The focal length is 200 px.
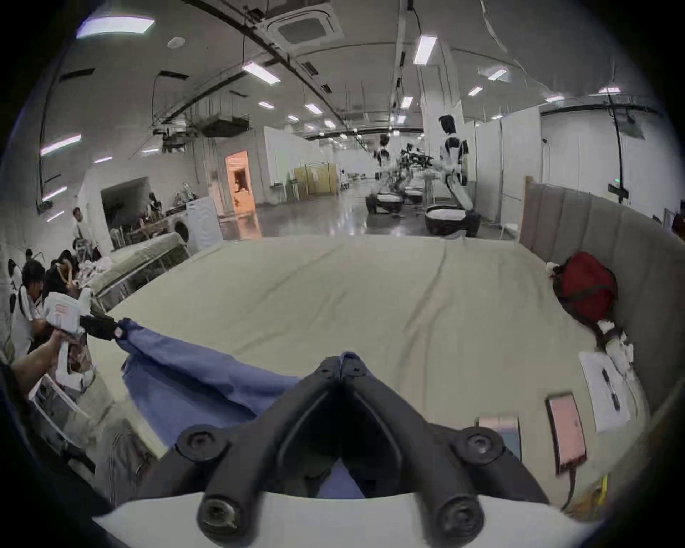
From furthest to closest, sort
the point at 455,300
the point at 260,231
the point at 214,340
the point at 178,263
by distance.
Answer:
the point at 260,231, the point at 178,263, the point at 455,300, the point at 214,340

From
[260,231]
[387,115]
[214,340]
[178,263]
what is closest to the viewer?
[214,340]

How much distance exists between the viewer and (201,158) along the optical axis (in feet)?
17.995

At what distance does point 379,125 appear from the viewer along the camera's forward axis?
20.628ft

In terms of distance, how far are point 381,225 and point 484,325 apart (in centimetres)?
288.8

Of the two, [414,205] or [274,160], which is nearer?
[414,205]

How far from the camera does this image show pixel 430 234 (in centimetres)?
244.1

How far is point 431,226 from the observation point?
7.656ft

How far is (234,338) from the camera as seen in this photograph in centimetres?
43.5

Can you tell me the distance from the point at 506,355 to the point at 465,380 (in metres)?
0.121

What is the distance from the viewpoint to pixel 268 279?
70.4 cm

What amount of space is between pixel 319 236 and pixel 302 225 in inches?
110.74

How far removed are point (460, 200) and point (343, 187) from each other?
5.736 metres

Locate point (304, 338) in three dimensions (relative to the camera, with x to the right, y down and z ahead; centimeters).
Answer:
(-8.3, 14.0, 42.7)

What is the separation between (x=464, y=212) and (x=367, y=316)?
2.307m

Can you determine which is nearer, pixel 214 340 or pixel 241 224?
pixel 214 340

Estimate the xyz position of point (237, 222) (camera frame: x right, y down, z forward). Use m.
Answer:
(-2.996, -1.487, 5.144)

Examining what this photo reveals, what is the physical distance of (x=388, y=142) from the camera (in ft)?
10.506

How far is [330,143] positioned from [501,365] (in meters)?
8.333

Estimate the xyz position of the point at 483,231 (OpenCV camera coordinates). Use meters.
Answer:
(2.046, -0.624, 2.439)

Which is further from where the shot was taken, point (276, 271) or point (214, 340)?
point (276, 271)

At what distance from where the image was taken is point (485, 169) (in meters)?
2.660

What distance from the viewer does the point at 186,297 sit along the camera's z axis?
64.3cm
